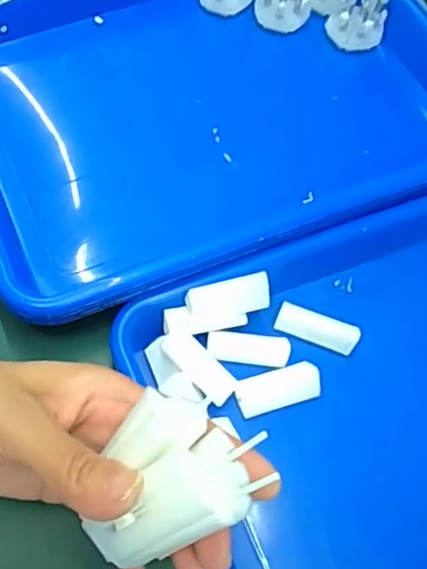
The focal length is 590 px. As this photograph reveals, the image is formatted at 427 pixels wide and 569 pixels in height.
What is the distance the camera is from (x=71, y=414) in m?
0.225

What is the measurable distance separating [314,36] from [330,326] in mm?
234

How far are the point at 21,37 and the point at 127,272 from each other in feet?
0.735

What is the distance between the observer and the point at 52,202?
1.205 feet

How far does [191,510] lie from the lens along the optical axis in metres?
0.191

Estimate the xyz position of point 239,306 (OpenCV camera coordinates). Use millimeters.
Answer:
(13, 13, 342)

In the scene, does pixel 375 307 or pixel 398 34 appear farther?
pixel 398 34

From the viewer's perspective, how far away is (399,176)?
375mm

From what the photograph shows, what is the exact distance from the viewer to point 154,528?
197 mm

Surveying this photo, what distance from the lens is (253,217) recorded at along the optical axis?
35.3 centimetres

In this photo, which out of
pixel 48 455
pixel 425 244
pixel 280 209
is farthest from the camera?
pixel 425 244

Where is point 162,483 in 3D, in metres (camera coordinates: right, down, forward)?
(-0.018, 0.069, 0.197)

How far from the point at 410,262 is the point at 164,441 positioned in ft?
0.815

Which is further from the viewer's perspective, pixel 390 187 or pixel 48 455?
pixel 390 187

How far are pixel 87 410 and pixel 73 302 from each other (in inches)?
3.91

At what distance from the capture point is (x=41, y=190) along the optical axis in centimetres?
37.1

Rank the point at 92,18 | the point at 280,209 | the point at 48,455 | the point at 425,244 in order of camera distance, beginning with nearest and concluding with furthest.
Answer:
1. the point at 48,455
2. the point at 280,209
3. the point at 425,244
4. the point at 92,18

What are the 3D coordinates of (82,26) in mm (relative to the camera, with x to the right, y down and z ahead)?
(-99, -190, 448)

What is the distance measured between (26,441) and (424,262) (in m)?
0.288

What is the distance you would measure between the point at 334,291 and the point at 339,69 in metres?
0.175

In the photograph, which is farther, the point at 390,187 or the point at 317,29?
the point at 317,29

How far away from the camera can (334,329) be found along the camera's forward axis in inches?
13.86

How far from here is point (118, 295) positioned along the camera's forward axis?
32.6 centimetres
